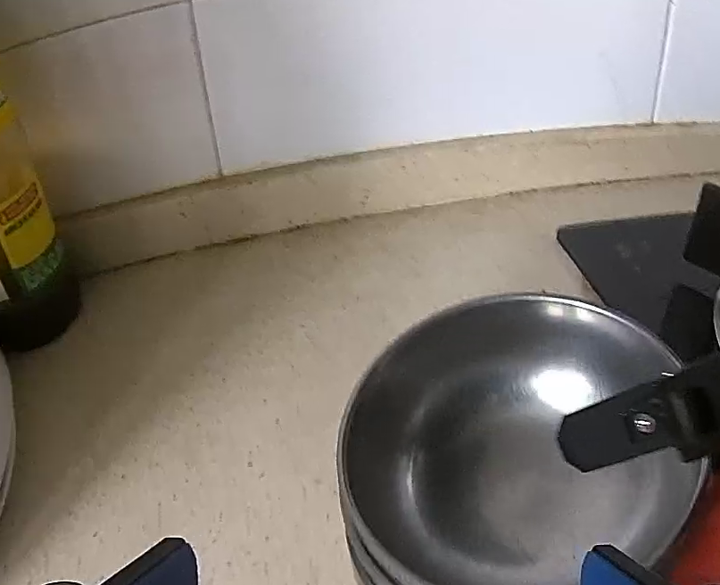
What's the camera depth reading for point column 502, row 284?

about 15.5 inches

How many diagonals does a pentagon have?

A pentagon has five diagonals.

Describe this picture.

A shiny round bowl sits on a speckled beige counter near a tiled wall, with a yellow-labelled bottle on the left and dark objects on the right.

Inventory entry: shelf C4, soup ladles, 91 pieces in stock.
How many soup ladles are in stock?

There are 91 soup ladles in stock.

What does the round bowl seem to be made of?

Shiny metal, likely stainless steel

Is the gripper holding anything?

The gripper doesn't appear to be holding anything, as only its tips show at the bottom edge.

Is the speckled beige stone-like worktop at column 235, row 366 less than 7 inches from the camera?

no

